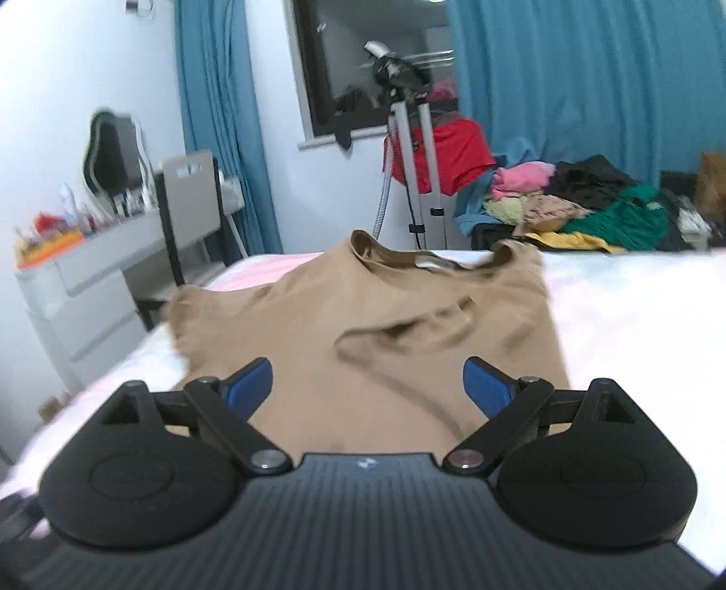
- In this picture, how far from the camera is point (496, 522) in m?
= 0.041
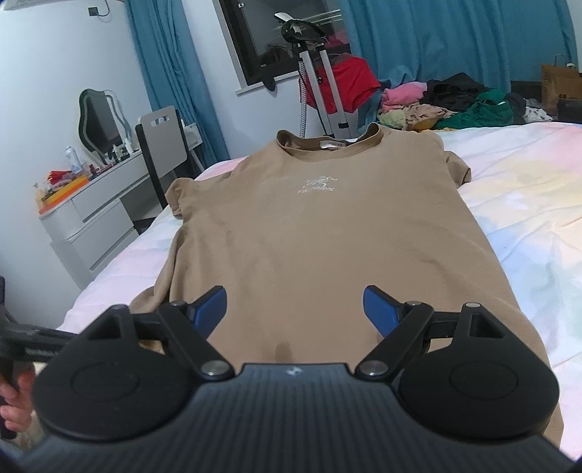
- In this picture, how far from the camera is point (389, 116) in m?
= 1.183
